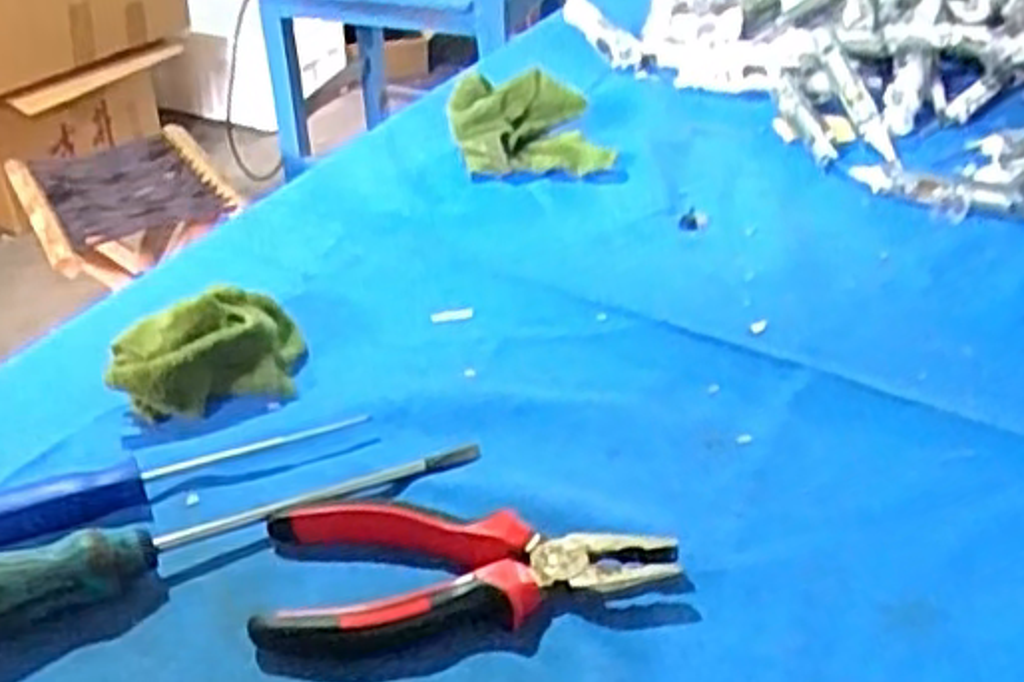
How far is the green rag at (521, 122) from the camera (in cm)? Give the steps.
Opposite edges: (460, 153), (616, 154)
Physical size across the view ≈ 10.2 cm
Size in the image = √((616 - 460)² + (154 - 153)²) = 156 px
Focal length ≈ 1130 px
Depth = focal length · physical size / size in the image = 1130 · 10.2 / 156 = 73.9 cm
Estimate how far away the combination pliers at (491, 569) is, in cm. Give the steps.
Opposite edges: (276, 544), (678, 544)
Physical size across the view ≈ 15.4 cm
Size in the image = 678 - 276 = 402 px
Depth = focal length · physical size / size in the image = 1130 · 15.4 / 402 = 43.3 cm
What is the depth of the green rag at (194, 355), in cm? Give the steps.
Opposite edges: (105, 378), (304, 338)
Physical size across the view ≈ 9.8 cm
Size in the image = √((304 - 105)² + (378 - 338)²) = 203 px
Depth = focal length · physical size / size in the image = 1130 · 9.8 / 203 = 54.6 cm
